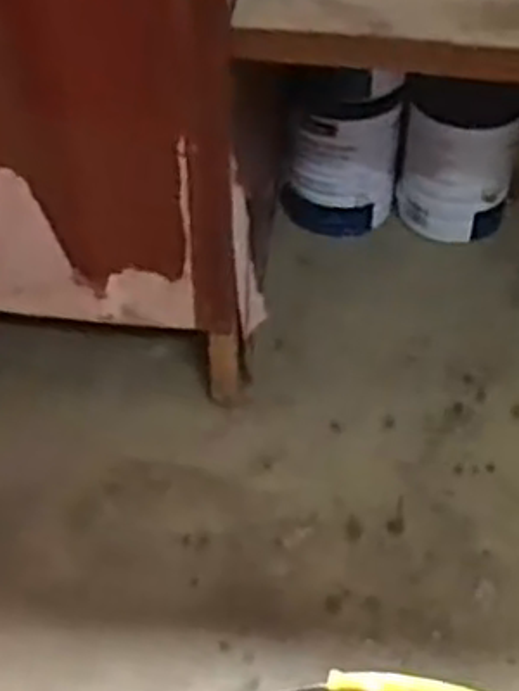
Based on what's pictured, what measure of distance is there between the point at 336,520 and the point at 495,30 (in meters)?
0.444

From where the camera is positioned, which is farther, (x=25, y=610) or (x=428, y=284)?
(x=428, y=284)

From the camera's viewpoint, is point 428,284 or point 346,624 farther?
point 428,284

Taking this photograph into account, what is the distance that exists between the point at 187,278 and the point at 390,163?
36.9 centimetres

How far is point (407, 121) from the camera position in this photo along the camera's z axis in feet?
3.836

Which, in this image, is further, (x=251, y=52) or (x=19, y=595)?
(x=19, y=595)

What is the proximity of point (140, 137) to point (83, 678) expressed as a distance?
0.437m

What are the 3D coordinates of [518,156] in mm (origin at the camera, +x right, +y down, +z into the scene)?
(297, -216, 1248)

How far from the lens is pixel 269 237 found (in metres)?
1.214

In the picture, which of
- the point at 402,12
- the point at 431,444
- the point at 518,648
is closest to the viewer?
the point at 402,12

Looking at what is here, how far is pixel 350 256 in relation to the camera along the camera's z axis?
119.6 cm

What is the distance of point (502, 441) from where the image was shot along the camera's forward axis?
3.384ft

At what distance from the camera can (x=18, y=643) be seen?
2.977ft

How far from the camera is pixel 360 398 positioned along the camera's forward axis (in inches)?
42.22

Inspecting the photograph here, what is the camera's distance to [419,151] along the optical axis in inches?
46.45

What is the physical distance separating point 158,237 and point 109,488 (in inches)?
10.07

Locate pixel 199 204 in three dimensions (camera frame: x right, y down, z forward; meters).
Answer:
(-0.046, -0.109, 0.871)

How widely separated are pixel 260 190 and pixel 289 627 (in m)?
0.473

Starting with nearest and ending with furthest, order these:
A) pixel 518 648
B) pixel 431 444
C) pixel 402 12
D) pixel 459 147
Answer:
pixel 402 12, pixel 518 648, pixel 431 444, pixel 459 147

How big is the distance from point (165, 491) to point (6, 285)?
0.766 ft

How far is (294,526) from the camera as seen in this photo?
98.3 cm

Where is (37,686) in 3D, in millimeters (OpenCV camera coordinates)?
(-183, 281, 876)

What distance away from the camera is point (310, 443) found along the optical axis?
1.049 meters
